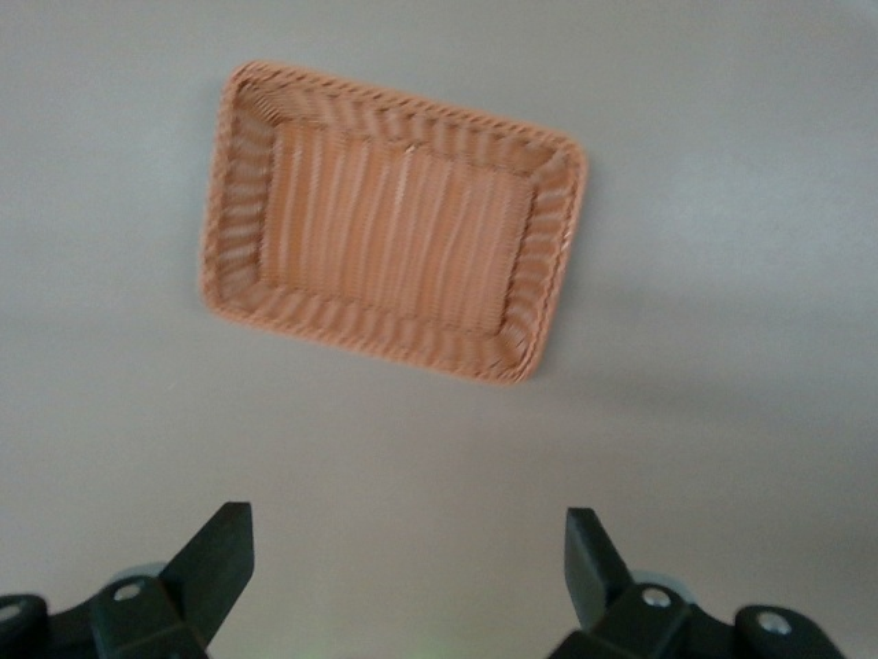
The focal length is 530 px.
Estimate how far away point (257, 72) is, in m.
0.47
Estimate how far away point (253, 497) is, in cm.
62.9
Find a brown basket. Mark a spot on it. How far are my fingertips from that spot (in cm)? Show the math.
Where the fingertips would meet: at (409, 536), depth ~ 16.4 cm
Brown basket: at (412, 107), depth ~ 48.4 cm
Ahead = object depth - fingertip depth = 48.4 - 16.4 = 32.0 cm
Right of the fingertips ~ -1.8 cm
Down from the fingertips ~ -27.0 cm
Distance = sqrt(ahead**2 + right**2 + down**2) = sqrt(32.0**2 + (-1.8)**2 + (-27.0)**2) = 41.9 cm
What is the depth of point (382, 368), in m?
0.59
